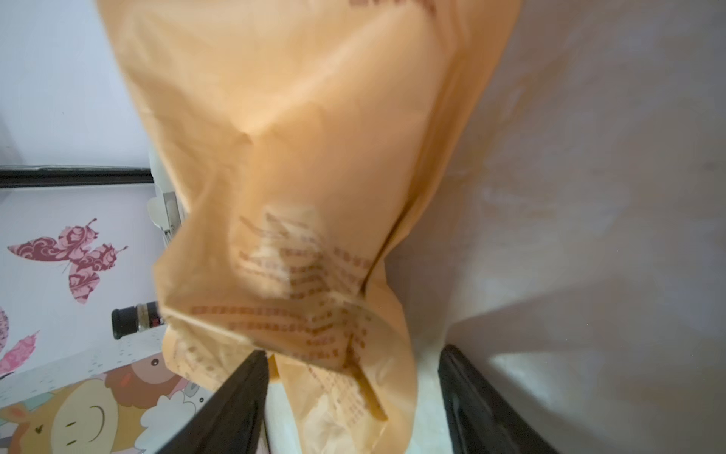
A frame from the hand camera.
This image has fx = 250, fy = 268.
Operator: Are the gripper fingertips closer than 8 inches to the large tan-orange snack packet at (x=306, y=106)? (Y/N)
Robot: Y
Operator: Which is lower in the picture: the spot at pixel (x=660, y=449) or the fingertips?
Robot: the spot at pixel (x=660, y=449)
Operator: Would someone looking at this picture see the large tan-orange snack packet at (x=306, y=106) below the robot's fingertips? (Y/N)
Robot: N
